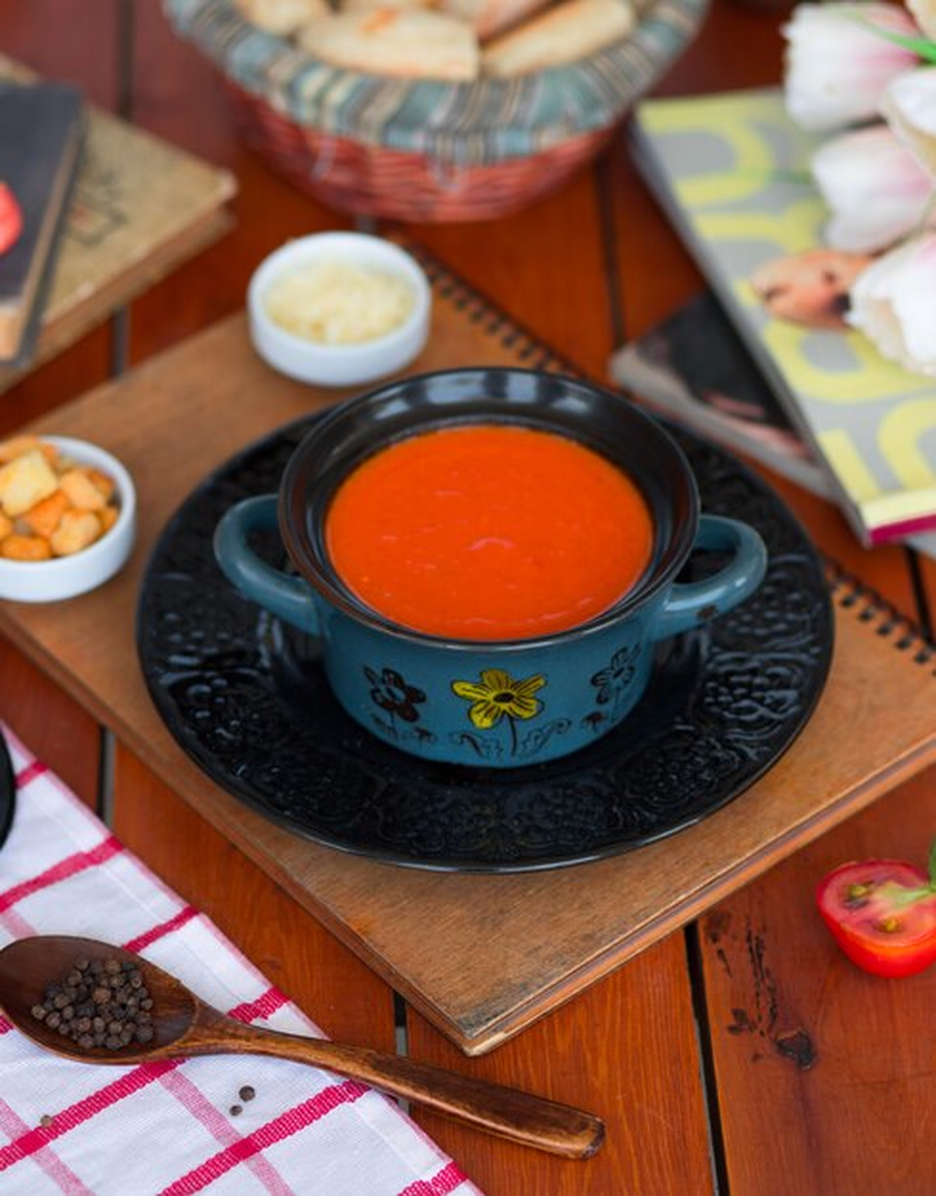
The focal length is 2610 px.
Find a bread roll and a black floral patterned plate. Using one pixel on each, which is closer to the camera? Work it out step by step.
Bread roll: pixel (396, 44), depth ~ 111.0 cm
Black floral patterned plate: pixel (482, 811), depth ~ 90.1 cm
Depths: 90.1 < 111.0
Closer to the camera: black floral patterned plate
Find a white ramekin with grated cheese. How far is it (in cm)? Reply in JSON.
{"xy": [339, 308], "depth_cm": 109.0}
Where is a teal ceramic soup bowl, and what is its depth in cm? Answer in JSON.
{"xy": [489, 673], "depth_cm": 87.5}
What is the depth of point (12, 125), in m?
1.156
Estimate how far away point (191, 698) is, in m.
0.934
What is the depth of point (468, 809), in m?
0.902
